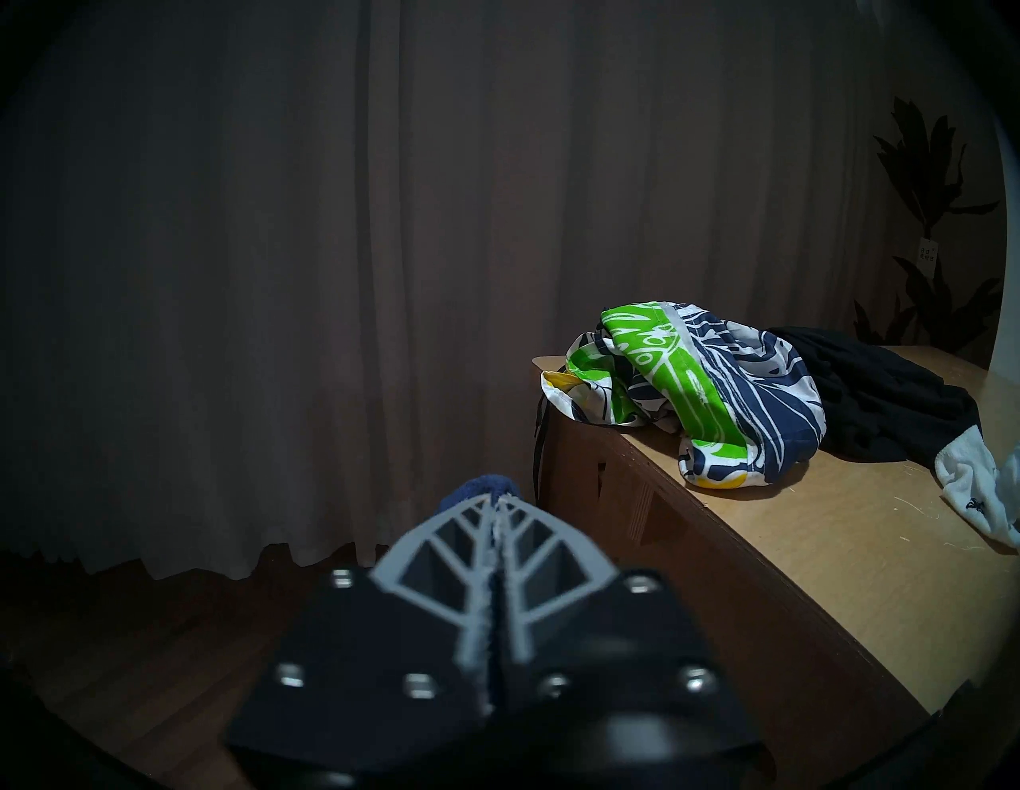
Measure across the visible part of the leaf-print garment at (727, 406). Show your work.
Real size ≈ 17.0 cm
Opposite edges: (590, 332), (814, 453)
Apparent size = √((814 − 590)² + (453 − 332)²) = 255 px
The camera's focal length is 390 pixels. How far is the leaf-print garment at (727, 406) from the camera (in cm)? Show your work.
Distance from the camera = focal length × real size / apparent size = 390 × 17.0 / 255 = 26.0 cm
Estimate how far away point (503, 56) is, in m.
0.770
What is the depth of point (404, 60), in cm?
69.9
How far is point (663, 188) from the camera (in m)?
0.997
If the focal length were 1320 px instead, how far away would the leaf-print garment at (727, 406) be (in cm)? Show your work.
Distance from the camera = focal length × real size / apparent size = 1320 × 17.0 / 255 = 88.0 cm
